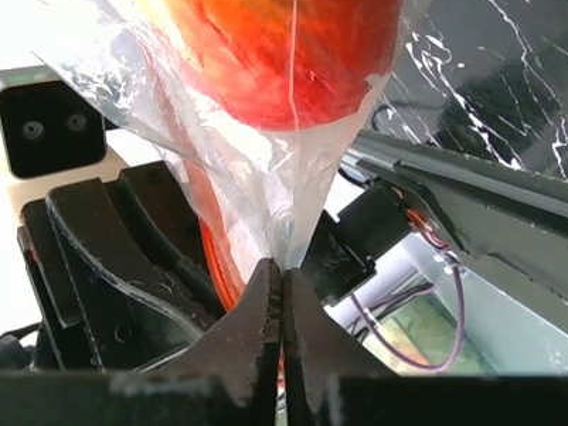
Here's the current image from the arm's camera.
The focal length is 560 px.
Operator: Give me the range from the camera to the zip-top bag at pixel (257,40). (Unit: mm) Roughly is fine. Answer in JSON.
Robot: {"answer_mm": 123}
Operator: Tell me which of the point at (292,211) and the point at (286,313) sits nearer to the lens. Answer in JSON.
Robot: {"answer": "point at (286,313)"}
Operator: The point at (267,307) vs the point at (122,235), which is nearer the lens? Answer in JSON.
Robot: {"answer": "point at (267,307)"}
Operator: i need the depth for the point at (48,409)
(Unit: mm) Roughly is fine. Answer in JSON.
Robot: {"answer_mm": 33}
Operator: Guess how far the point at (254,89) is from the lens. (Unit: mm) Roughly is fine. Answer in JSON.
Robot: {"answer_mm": 129}
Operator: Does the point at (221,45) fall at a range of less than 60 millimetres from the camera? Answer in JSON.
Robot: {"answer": false}
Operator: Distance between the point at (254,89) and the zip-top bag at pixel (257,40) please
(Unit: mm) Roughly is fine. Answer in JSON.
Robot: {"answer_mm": 11}
